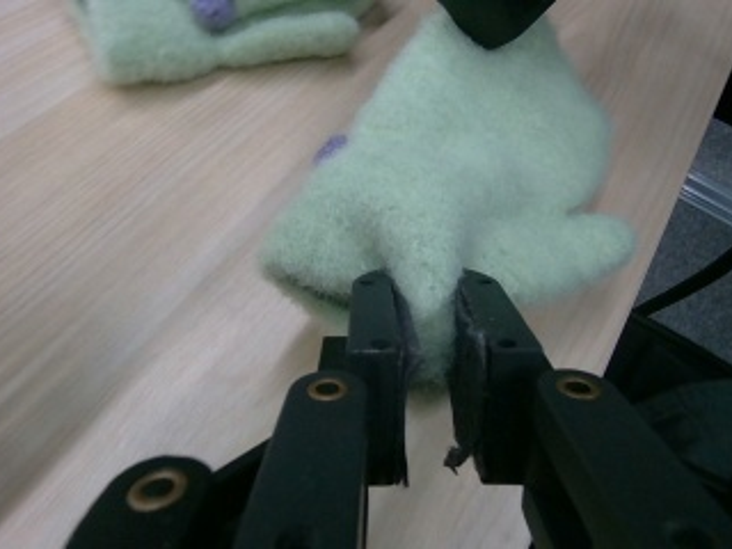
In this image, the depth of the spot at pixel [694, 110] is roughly 20.0 cm.
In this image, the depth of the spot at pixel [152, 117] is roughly 16.7 cm.
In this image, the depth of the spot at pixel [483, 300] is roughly 8.5 cm.
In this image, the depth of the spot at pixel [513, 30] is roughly 12.6 cm.
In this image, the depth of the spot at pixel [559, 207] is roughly 13.6 cm.
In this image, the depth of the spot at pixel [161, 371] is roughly 13.0 cm.
